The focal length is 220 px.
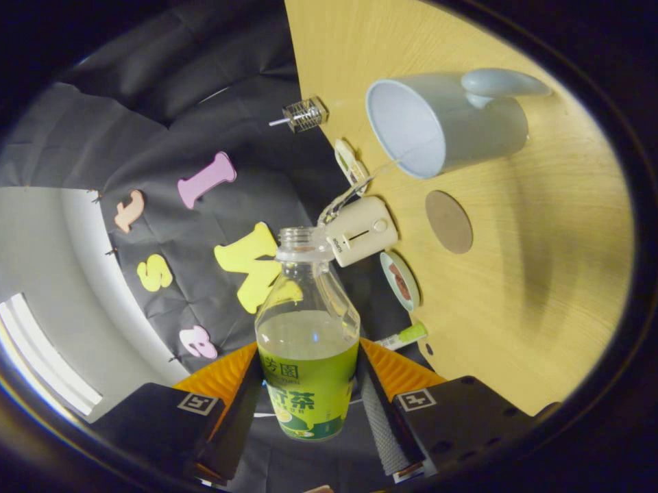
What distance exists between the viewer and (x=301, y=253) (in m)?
0.111

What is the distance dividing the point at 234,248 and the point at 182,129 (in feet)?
2.310

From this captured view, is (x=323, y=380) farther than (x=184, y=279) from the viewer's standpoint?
No

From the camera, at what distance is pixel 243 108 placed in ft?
2.262

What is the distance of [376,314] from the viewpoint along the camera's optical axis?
0.850 meters

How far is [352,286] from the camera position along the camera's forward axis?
83.6 cm

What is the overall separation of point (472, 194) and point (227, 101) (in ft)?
3.291

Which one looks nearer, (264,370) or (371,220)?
(264,370)

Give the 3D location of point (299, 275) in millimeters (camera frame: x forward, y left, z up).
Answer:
(112, 15, -17)

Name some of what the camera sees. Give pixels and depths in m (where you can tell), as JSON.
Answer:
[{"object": "coaster", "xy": [449, 222]}, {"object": "cream gadget", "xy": [360, 231], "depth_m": 0.470}, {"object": "cup", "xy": [448, 126], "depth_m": 0.073}, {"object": "uncapped bottle", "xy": [307, 342], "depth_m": 0.099}]

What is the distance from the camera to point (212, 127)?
711 mm

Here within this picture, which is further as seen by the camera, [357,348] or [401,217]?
[401,217]

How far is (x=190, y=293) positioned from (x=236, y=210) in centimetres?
46.0

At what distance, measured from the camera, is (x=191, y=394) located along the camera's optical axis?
5.6 cm

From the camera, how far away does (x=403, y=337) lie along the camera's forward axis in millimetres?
594

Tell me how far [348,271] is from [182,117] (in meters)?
1.103

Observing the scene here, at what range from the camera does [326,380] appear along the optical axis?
98 mm

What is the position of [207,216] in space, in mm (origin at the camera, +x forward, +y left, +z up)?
(769, 475, 142)
